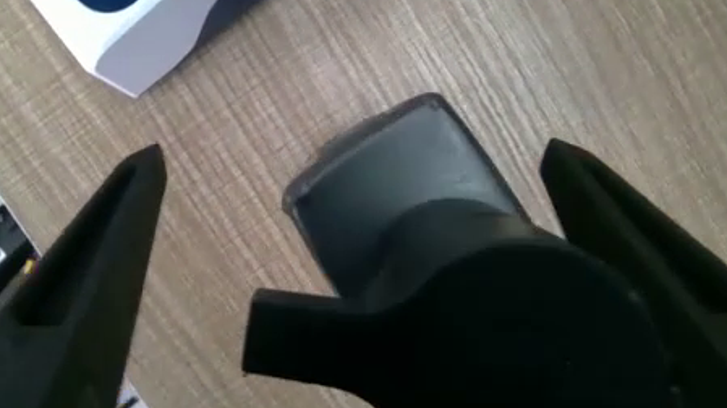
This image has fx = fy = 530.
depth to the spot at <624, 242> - 9.8 centimetres.
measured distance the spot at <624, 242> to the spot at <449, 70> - 11.1 centimetres.
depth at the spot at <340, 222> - 9.3 centimetres.
